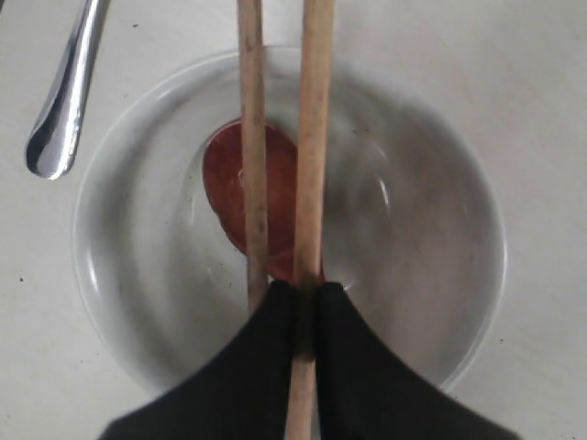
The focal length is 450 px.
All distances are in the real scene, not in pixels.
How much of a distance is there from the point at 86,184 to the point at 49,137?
2.80 inches

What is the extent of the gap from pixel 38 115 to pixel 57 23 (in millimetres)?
38

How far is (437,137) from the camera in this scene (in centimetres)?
12.4

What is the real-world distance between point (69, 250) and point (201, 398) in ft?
0.545

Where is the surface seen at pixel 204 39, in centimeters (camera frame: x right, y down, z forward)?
(-3.4, -6.2, 17.2)

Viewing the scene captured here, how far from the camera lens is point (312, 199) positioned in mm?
112

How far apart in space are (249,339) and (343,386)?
0.023 meters

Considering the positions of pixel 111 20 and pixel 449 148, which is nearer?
pixel 449 148

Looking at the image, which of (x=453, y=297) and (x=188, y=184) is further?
(x=188, y=184)

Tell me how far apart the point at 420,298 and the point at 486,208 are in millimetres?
48

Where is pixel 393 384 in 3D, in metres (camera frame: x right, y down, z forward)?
(0.016, 0.028, 0.071)

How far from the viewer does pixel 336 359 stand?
0.079 m

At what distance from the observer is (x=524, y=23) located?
159mm

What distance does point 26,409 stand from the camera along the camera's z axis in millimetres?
234

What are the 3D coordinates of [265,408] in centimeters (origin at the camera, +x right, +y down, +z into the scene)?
(-0.4, 2.8, 6.2)

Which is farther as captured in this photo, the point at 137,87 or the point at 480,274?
the point at 137,87

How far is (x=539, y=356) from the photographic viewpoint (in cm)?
19.4

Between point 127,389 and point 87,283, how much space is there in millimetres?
103

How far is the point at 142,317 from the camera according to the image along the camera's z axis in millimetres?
157

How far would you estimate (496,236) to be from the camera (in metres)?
0.126

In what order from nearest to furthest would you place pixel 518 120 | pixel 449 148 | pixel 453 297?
pixel 449 148
pixel 453 297
pixel 518 120

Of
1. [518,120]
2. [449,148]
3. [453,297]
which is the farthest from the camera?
[518,120]

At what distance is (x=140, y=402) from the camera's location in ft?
0.736
